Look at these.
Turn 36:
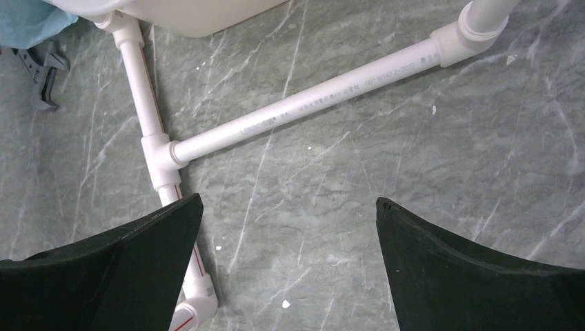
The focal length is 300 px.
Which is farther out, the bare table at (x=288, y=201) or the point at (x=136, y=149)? Out of the bare table at (x=288, y=201) and the point at (x=136, y=149), the one further from the camera is the point at (x=136, y=149).
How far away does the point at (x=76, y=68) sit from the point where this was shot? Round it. Looking through the camera, the point at (x=76, y=68) is about 18 in away.
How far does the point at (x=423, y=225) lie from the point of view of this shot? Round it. The distance from the camera to the point at (x=423, y=225) comes out to 4 in.
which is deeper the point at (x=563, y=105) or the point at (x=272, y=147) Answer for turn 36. Comparing the point at (x=272, y=147) and the point at (x=563, y=105), the more distant object is the point at (x=272, y=147).
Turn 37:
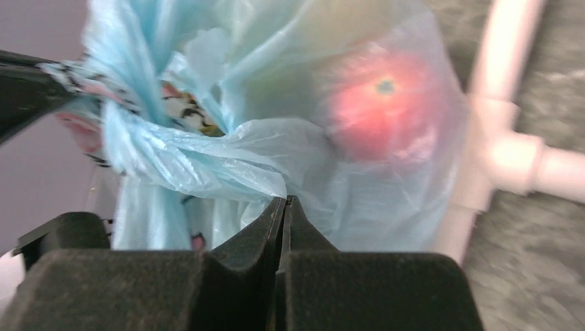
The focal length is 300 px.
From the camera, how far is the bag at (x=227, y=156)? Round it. The bag at (x=227, y=156) appears at a camera distance of 6 in.
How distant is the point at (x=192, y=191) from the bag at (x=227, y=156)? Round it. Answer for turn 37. In the real scene, the bag at (x=227, y=156) and the point at (x=192, y=191) are separated by 1 in, point to point.
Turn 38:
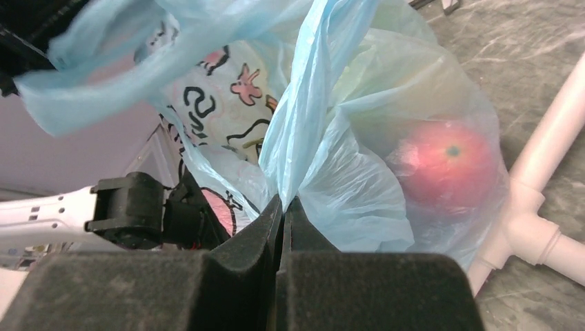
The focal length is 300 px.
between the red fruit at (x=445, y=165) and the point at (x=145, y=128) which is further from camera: Between the red fruit at (x=445, y=165) and the point at (x=145, y=128), the one lying at greater depth is the point at (x=145, y=128).
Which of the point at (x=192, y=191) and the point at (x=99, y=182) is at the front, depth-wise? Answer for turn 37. Out of the point at (x=192, y=191) and the point at (x=99, y=182), closest to the camera is the point at (x=192, y=191).
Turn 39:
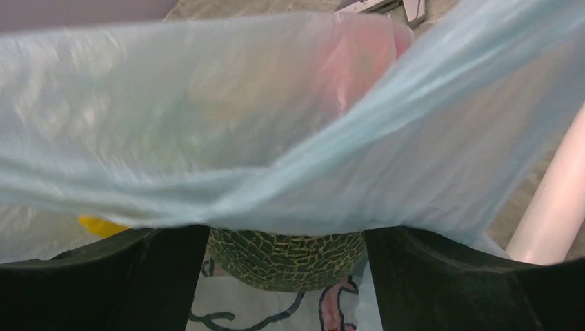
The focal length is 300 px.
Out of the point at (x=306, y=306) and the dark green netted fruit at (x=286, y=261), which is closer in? The point at (x=306, y=306) and the dark green netted fruit at (x=286, y=261) differ in depth, and the closer of them is the dark green netted fruit at (x=286, y=261).
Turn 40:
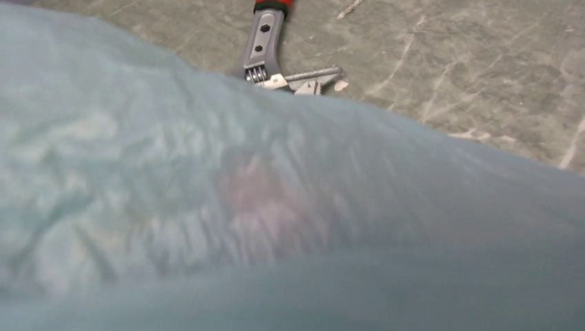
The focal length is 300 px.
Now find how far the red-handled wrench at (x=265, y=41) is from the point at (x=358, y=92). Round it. Straight-line distance, the point at (x=358, y=92) to the red-handled wrench at (x=265, y=41): 3 in.
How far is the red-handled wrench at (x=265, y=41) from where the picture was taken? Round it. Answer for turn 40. The red-handled wrench at (x=265, y=41) is at a depth of 9 in.
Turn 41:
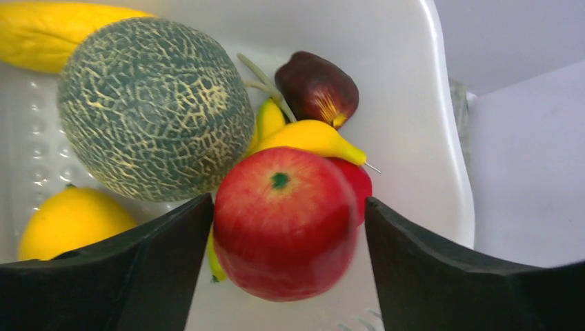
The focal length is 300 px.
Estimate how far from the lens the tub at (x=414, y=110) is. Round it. The estimated depth of the tub at (x=414, y=110) from the camera is 10 in.
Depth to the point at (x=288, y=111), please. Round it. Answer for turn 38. In camera coordinates, the point at (x=288, y=111) has a depth of 4 in.
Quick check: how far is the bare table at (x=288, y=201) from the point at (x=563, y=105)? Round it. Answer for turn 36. A string stretched from the bare table at (x=288, y=201) to the point at (x=563, y=105) would measure 11 in.
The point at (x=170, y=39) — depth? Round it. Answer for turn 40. Along the camera's viewing axis, the point at (x=170, y=39) is 11 in out.
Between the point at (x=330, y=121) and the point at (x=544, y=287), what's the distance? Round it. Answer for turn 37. The point at (x=330, y=121) and the point at (x=544, y=287) are 6 in apart.
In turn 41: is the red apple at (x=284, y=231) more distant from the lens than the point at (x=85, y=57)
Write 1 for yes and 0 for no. 0
